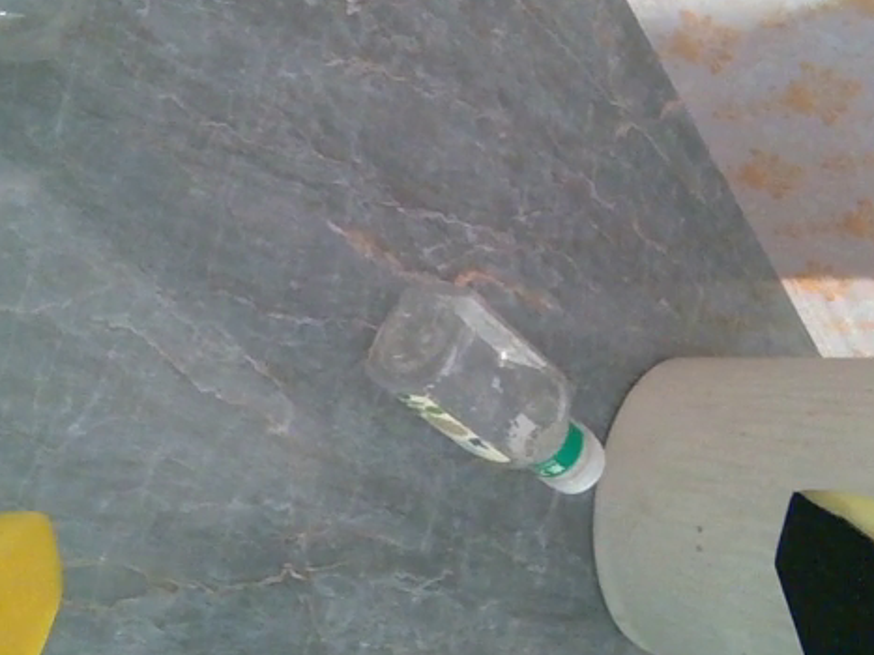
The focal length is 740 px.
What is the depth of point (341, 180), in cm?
37.7
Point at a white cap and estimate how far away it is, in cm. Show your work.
Pixel: (584, 472)
Opposite edges: (560, 490), (594, 437)
Size in the image = √((594 − 560)² + (490 − 437)²) = 63 px
Physical size ≈ 3.7 cm
Depth = focal length × physical size ÷ size in the image = 740 × 3.7 ÷ 63 = 43.5 cm
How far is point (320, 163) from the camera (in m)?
0.369
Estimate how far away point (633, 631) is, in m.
0.498
